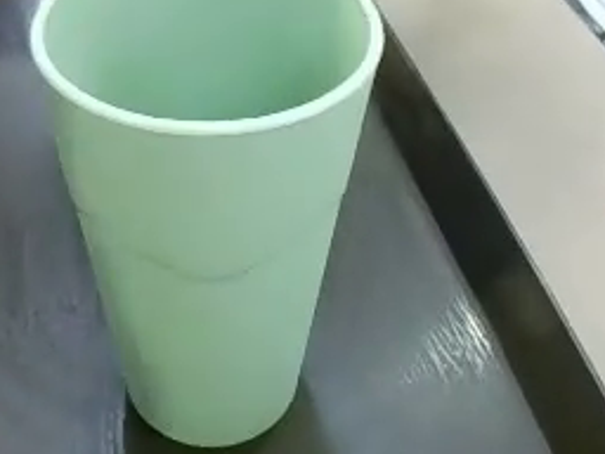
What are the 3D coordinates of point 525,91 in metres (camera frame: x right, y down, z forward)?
(0.129, -0.080, 0.482)

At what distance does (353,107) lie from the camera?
20.1 cm

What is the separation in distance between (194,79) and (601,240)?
0.772 feet

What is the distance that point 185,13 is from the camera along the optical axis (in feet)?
0.81

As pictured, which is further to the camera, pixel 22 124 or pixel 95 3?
pixel 22 124

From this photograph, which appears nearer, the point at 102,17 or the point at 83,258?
the point at 102,17

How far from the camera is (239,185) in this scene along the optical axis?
0.20 metres

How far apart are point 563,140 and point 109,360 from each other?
0.27 meters

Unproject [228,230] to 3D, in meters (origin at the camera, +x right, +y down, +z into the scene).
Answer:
(-0.018, 0.001, 0.208)

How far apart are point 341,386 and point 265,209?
144 mm

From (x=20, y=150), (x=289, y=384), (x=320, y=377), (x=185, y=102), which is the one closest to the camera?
(x=185, y=102)

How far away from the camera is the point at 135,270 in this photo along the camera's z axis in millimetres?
229

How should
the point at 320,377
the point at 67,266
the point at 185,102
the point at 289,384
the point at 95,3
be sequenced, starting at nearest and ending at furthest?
the point at 95,3
the point at 185,102
the point at 289,384
the point at 320,377
the point at 67,266

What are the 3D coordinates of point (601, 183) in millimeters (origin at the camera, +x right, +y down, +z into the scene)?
(158, -24, 434)

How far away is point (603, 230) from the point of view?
411 mm

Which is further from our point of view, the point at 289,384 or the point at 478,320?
the point at 478,320

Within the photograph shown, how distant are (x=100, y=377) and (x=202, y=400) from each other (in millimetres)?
64

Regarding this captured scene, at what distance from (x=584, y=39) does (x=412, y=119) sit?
7.03 inches

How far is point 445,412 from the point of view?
32.7cm

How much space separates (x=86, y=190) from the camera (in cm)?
21.2

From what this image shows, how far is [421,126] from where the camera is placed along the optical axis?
0.42 metres

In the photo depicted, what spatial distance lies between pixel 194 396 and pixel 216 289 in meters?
0.07

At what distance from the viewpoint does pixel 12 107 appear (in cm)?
43.2
